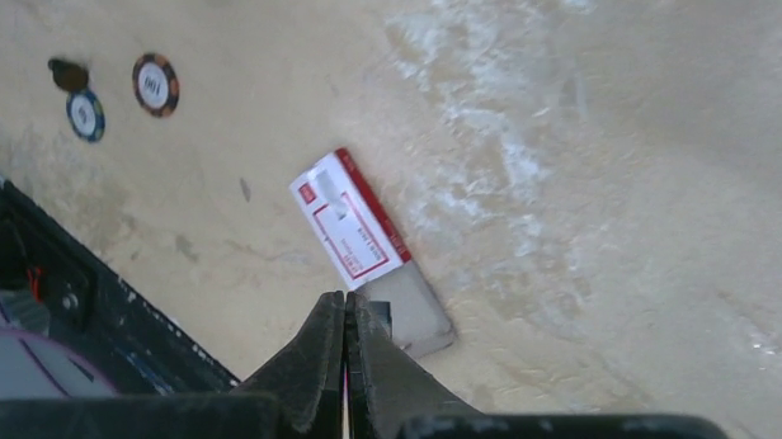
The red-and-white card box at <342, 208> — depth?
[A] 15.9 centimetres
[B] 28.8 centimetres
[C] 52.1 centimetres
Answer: [B]
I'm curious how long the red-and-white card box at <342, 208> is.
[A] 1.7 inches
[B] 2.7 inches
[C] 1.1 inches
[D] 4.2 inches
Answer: [B]
